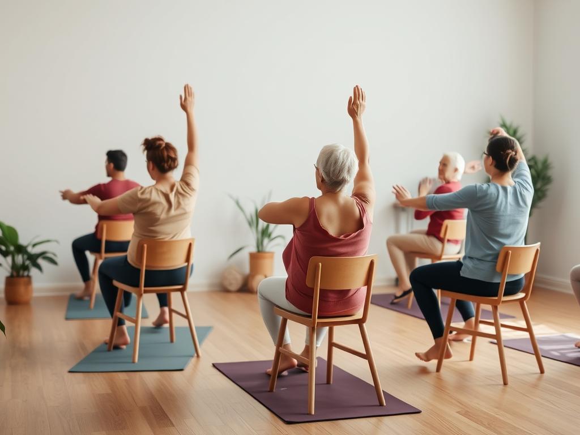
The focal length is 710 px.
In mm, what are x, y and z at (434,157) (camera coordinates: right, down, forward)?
(1460, -603, 7150)

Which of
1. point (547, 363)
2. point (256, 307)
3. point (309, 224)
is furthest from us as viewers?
point (256, 307)

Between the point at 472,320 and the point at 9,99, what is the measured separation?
4.13 metres

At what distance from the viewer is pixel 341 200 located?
3.14m

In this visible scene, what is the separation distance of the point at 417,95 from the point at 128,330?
3830 millimetres

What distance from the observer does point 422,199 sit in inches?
147

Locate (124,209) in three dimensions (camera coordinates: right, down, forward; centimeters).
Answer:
(-89, -4, 391)

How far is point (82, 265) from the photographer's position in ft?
19.1

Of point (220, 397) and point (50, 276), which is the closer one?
point (220, 397)

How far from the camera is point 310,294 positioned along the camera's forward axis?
3.16m

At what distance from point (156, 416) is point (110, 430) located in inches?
8.8

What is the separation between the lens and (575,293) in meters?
4.26

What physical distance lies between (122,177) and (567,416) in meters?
3.72

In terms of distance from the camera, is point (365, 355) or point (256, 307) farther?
point (256, 307)

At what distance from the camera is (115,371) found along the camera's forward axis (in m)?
3.70

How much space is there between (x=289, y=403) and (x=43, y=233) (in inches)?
144

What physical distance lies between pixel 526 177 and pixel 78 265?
3639mm

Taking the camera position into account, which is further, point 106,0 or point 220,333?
point 106,0

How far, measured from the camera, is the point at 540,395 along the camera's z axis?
3306 millimetres

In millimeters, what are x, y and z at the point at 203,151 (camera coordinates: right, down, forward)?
(-769, -589, 6426)

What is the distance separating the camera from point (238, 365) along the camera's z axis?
384cm

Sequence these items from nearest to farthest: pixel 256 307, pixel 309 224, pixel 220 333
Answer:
pixel 309 224 → pixel 220 333 → pixel 256 307

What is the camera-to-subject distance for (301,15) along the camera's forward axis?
21.9 feet
